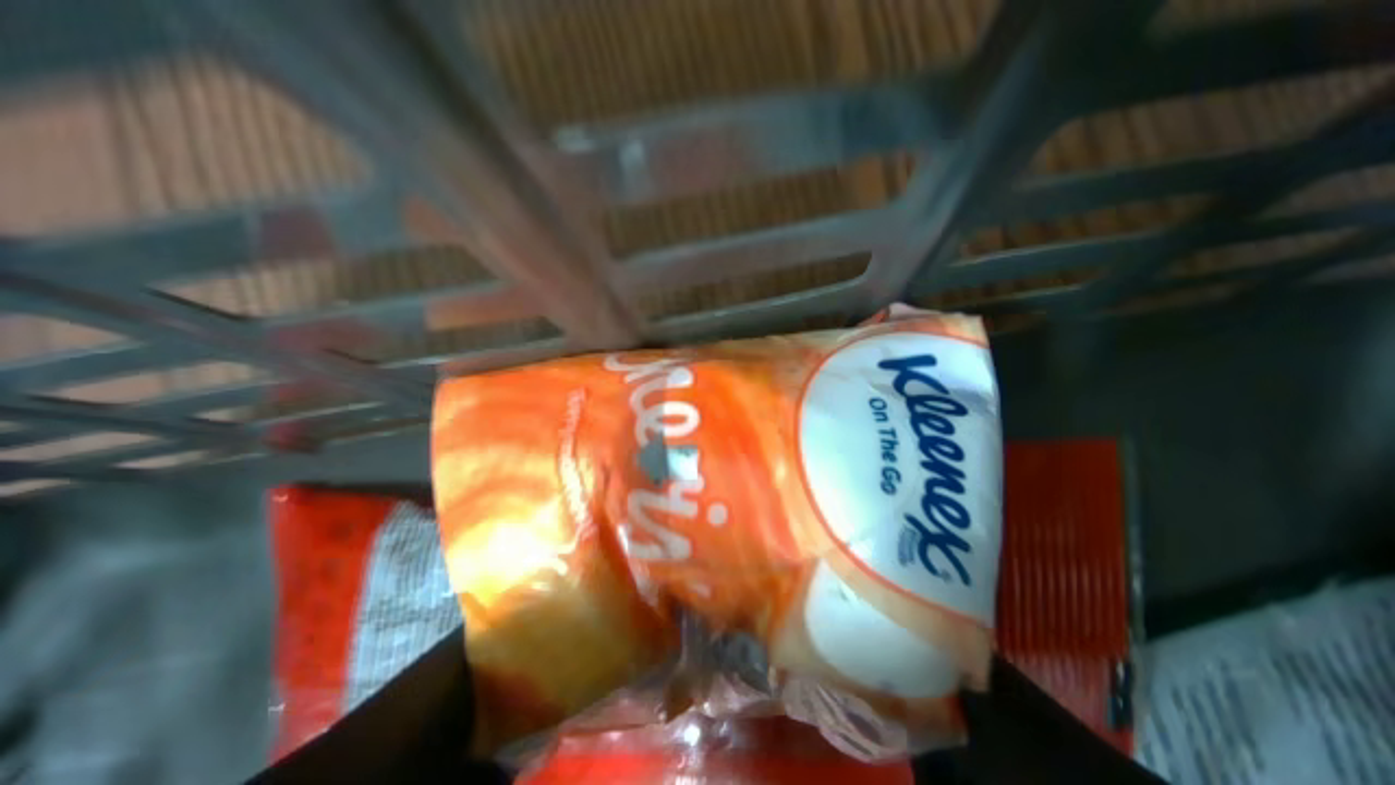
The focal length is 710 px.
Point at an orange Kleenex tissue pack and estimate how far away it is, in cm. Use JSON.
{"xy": [720, 504], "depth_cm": 7.7}
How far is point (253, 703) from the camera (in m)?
0.152
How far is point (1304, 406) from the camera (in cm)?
13.8
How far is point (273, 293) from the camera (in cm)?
5.9
